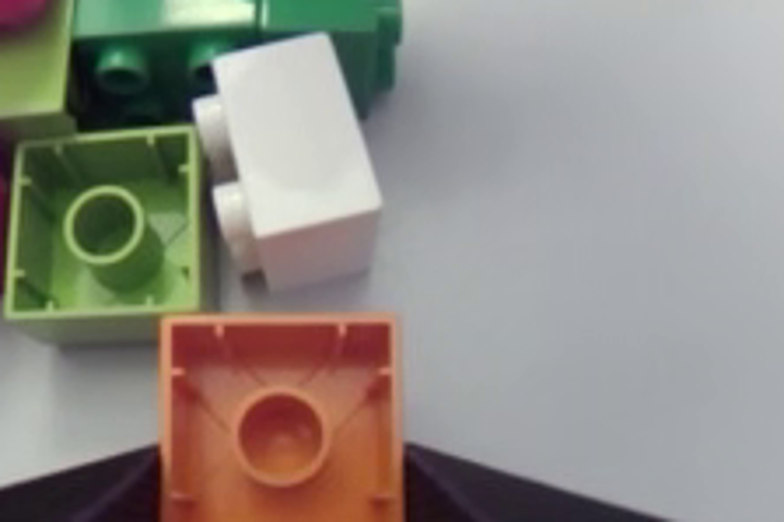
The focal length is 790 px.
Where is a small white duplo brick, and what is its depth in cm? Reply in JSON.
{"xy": [278, 120], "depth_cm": 11.9}
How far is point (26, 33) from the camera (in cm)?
12.7
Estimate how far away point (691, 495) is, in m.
0.126
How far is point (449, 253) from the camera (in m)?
0.143
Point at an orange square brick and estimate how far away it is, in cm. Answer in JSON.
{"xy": [285, 439], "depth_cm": 10.5}
